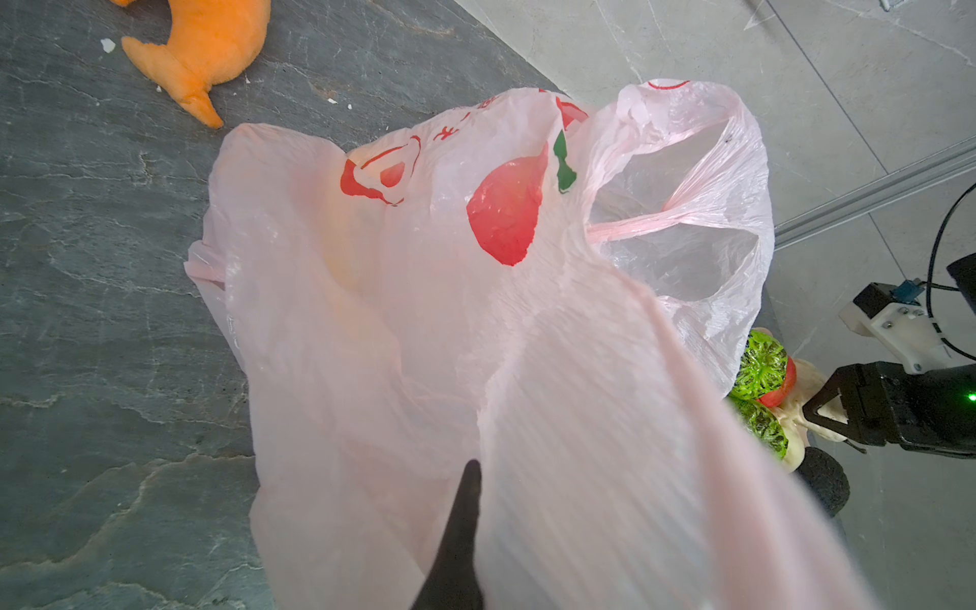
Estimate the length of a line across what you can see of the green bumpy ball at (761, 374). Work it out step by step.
True size ≈ 6.1 cm
Edges: (753, 399), (773, 338)
Size in pixels = √((773 − 753)² + (399 − 338)²) = 64 px
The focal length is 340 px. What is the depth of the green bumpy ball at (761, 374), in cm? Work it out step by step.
Depth = focal length × true size / size in pixels = 340 × 6.1 / 64 = 32.4 cm
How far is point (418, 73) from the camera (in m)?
0.36
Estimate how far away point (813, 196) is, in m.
0.69
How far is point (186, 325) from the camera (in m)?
0.19
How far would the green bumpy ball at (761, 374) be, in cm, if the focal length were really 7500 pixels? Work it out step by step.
Depth = focal length × true size / size in pixels = 7500 × 6.1 / 64 = 714.8 cm
